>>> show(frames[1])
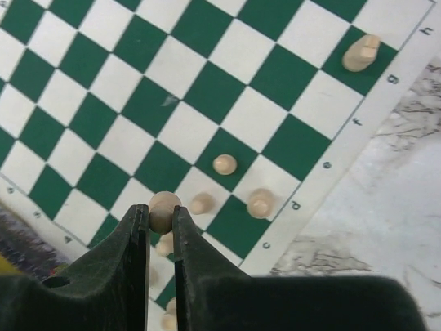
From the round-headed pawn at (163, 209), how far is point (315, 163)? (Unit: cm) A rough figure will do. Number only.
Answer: 15
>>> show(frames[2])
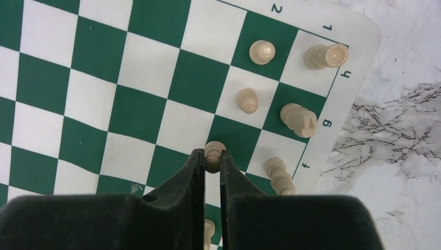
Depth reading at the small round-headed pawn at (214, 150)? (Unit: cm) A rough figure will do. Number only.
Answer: 16
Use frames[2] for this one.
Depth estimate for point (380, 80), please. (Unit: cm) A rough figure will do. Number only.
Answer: 16
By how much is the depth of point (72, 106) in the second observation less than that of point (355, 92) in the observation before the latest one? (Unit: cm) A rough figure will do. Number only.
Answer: 10
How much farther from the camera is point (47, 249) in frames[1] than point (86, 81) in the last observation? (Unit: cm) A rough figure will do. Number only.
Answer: 12
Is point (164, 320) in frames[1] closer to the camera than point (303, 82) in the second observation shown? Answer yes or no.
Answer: No
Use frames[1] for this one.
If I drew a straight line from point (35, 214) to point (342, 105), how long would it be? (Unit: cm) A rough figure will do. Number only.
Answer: 27
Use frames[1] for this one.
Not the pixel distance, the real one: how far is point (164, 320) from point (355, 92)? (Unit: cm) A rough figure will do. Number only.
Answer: 23
